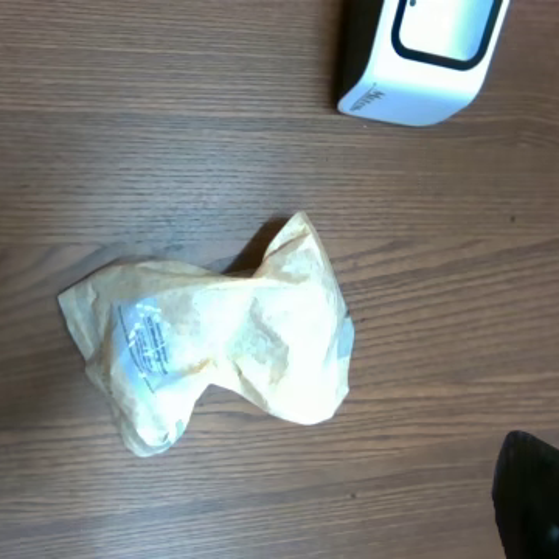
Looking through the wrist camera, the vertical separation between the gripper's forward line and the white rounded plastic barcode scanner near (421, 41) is 69 mm up.
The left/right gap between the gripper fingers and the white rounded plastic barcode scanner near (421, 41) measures 130 mm right.
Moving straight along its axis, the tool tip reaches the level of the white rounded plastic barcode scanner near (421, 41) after 290 mm.
